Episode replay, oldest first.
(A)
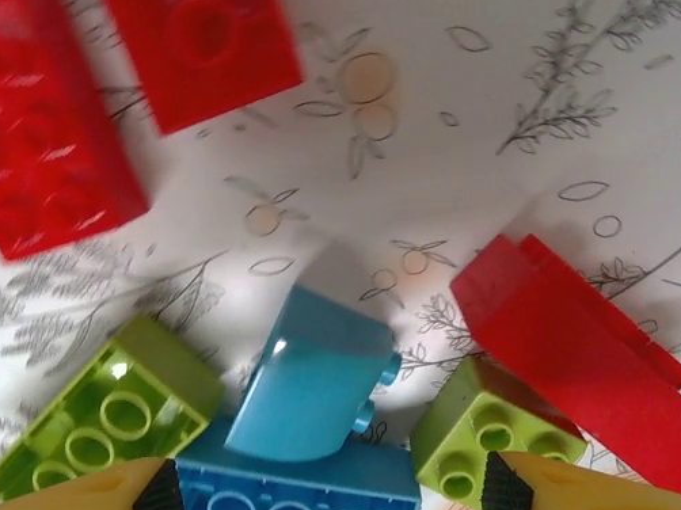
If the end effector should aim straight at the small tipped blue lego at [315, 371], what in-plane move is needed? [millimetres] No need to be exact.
Left 3 millimetres, then up 3 millimetres

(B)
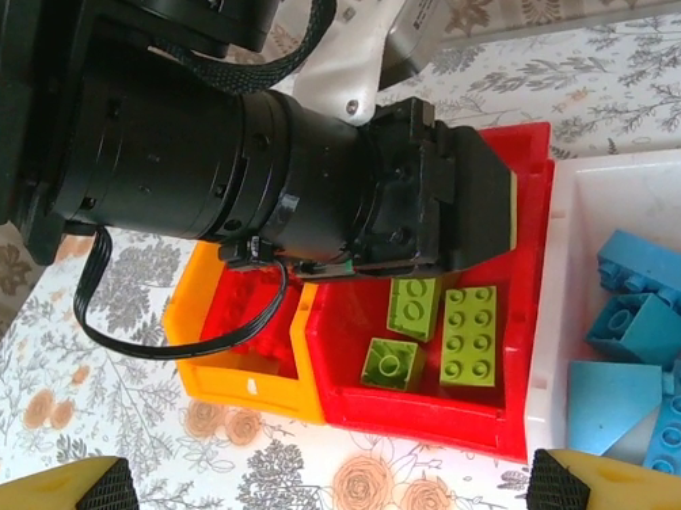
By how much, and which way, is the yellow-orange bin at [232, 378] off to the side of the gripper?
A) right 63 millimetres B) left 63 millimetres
B) left 63 millimetres

